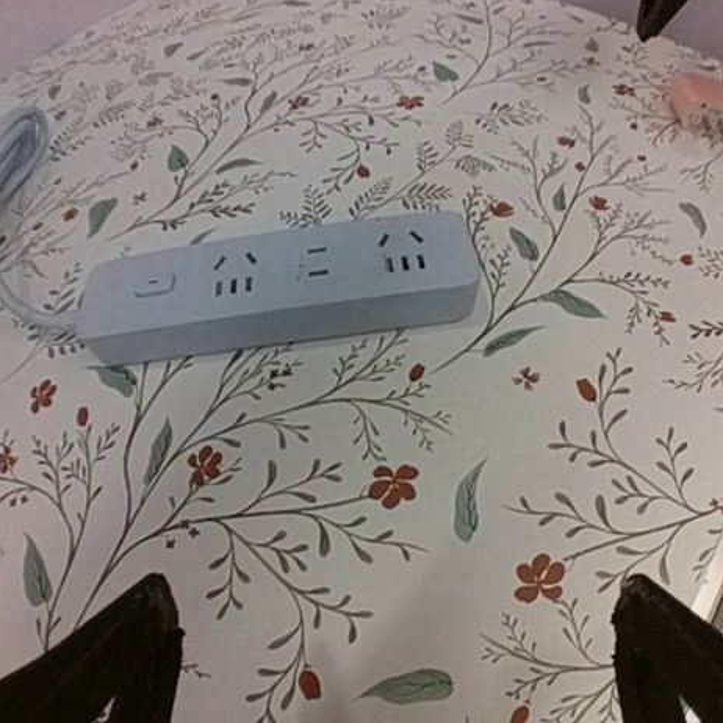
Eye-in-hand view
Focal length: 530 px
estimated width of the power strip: 47 mm
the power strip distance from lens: 209 mm
